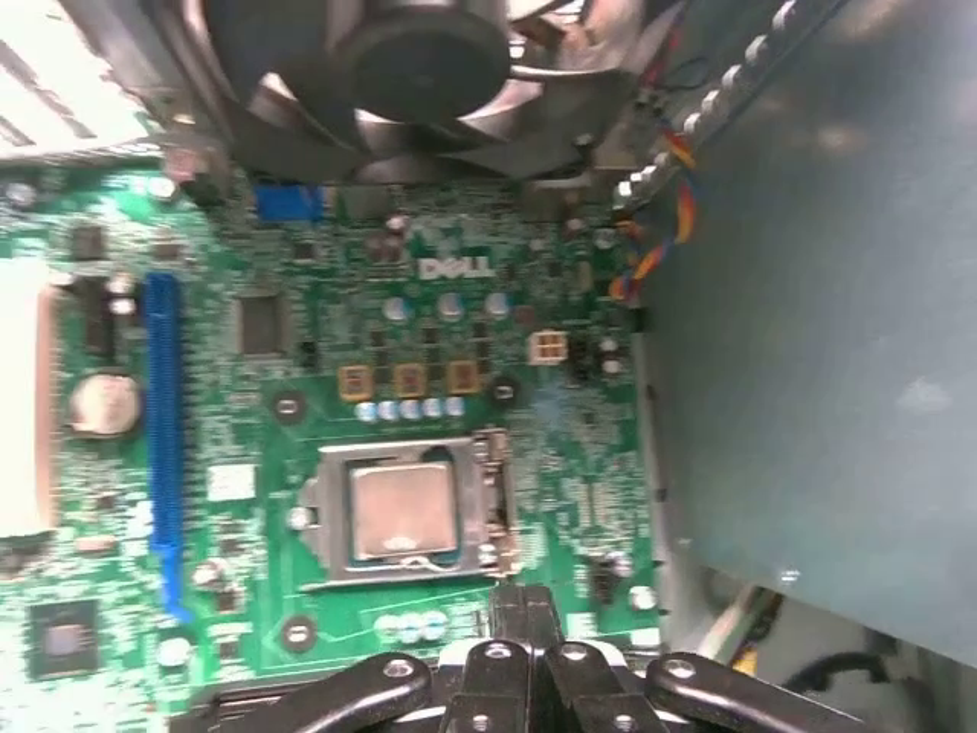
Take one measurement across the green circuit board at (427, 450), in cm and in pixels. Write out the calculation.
Actual size: about 19.8 cm
Edge pixels: (57, 450), (638, 450)
Size in the image = 638 - 57 = 581 px
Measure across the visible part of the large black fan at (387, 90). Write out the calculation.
Actual size: about 9.1 cm
Edge pixels: (196, 90), (632, 90)
Size in the image = 632 - 196 = 436 px
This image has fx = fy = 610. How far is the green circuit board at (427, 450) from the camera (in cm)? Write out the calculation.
Depth = focal length * actual size / size in the image = 610 * 19.8 / 581 = 20.8 cm
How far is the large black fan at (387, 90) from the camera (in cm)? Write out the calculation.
Depth = focal length * actual size / size in the image = 610 * 9.1 / 436 = 12.7 cm
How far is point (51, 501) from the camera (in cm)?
19.2
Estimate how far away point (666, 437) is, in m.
0.222
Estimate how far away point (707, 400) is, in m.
0.189
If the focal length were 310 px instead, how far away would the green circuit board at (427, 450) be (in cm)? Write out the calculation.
Depth = focal length * actual size / size in the image = 310 * 19.8 / 581 = 10.6 cm
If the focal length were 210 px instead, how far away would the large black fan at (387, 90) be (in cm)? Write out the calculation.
Depth = focal length * actual size / size in the image = 210 * 9.1 / 436 = 4.4 cm
